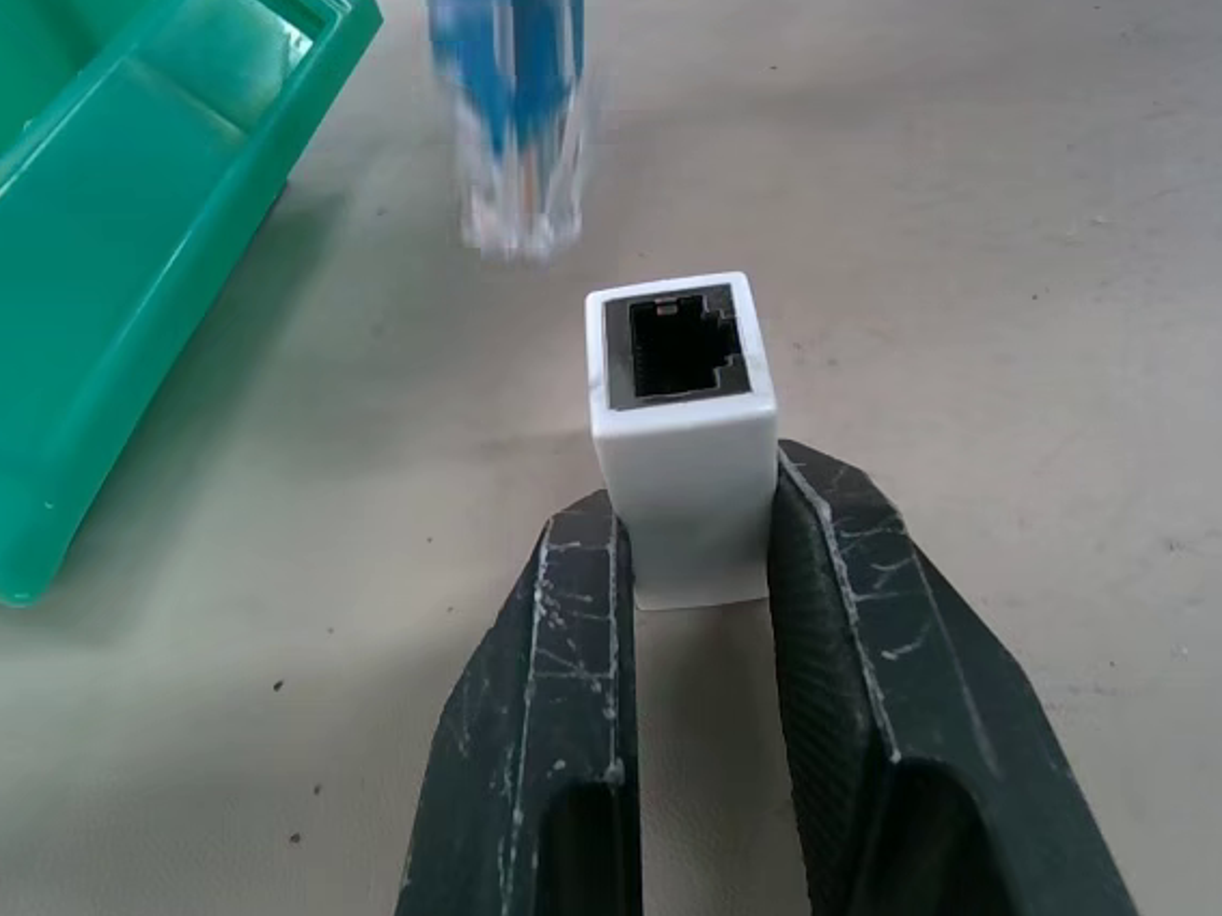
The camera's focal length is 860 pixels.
- What depth would a depth sensor at the camera report for the white coupler?
(A) 3.8 centimetres (B) 35.6 centimetres (C) 8.1 centimetres (D) 17.0 centimetres
- C
- How wide is the white coupler where the fingers would close on it?
(A) 1.7 centimetres (B) 5.6 centimetres (C) 3.1 centimetres
- A
- How long do you think the white coupler is?
(A) 3.8 centimetres (B) 1.6 centimetres (C) 2.5 centimetres (D) 5.8 centimetres
- A
